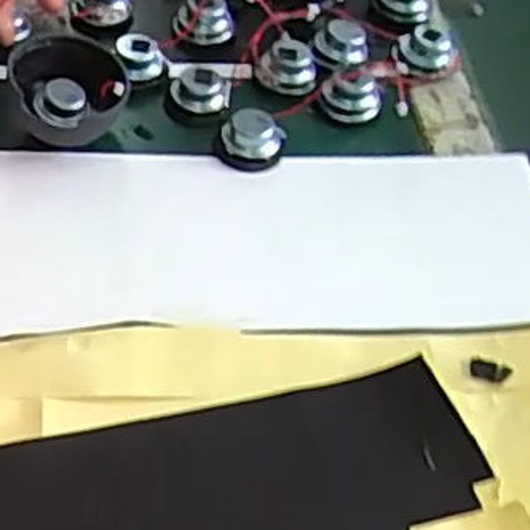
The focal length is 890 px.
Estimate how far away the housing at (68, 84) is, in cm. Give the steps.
Edge pixels: (9, 85), (130, 85)
True size ≈ 6.3 cm
Size in pixels = 130 - 9 = 121 px
Depth = focal length * true size / size in pixels = 890 * 6.3 / 121 = 46.3 cm
